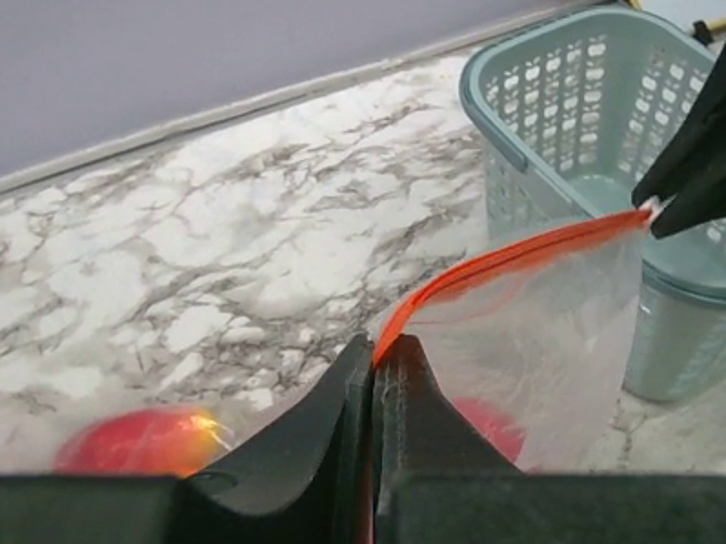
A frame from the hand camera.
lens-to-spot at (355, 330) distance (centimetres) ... 60
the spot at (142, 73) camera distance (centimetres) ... 76
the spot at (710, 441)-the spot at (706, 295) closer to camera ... spot at (706, 295)
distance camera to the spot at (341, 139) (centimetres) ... 77
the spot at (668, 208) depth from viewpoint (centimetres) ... 32
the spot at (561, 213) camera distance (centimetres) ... 47
